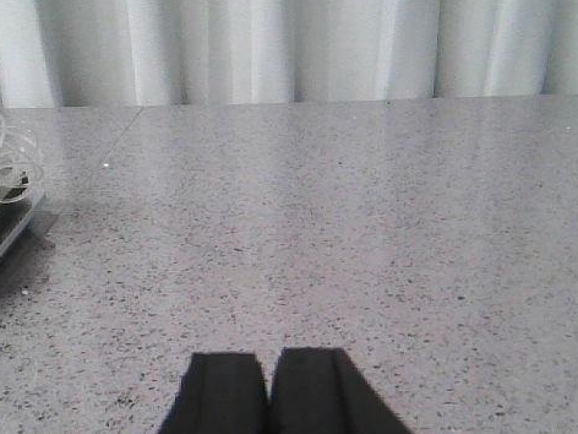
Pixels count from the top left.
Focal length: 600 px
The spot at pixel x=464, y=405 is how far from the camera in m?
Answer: 0.237 m
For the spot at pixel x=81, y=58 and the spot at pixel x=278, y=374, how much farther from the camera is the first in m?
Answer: 0.585 m
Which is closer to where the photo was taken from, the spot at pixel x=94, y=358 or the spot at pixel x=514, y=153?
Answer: The spot at pixel x=94, y=358
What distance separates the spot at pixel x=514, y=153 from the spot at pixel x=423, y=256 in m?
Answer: 0.210 m
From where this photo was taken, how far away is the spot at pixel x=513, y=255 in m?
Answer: 0.349 m
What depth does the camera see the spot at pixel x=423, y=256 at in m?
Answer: 0.348 m
